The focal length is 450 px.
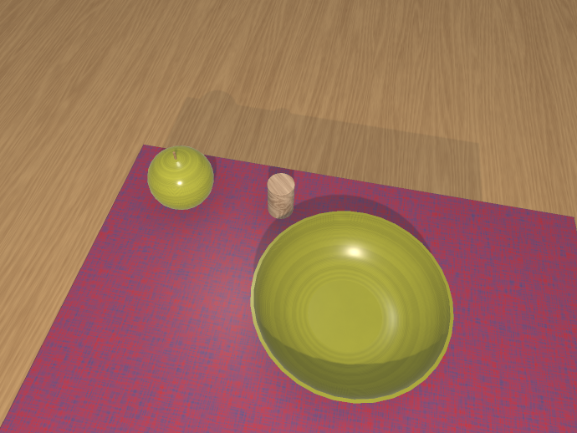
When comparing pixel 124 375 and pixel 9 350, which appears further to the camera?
pixel 9 350

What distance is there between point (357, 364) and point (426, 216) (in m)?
0.200

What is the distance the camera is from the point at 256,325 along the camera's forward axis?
1.328ft

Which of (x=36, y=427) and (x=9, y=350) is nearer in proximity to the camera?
(x=36, y=427)

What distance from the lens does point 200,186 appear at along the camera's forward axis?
49.4 cm

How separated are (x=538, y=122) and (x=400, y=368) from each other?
1568 millimetres

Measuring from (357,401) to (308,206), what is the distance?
0.236 meters

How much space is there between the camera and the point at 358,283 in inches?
19.02

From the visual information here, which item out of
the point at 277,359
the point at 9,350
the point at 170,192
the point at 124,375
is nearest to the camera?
the point at 277,359

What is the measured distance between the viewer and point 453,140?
5.255 feet

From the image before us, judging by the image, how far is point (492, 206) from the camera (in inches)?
21.51

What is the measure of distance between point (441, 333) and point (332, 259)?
134mm

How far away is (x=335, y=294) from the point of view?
1.561ft

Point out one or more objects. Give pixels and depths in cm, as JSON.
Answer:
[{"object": "cylinder", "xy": [280, 196], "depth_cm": 49.1}, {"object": "bowl", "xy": [351, 307], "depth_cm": 46.9}]

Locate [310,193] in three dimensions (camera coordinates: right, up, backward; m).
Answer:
(0.027, 0.028, -0.551)

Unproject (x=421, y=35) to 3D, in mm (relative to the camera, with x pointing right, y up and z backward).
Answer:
(577, 783, -1932)

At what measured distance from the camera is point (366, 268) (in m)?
0.488

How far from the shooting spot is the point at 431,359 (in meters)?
0.404
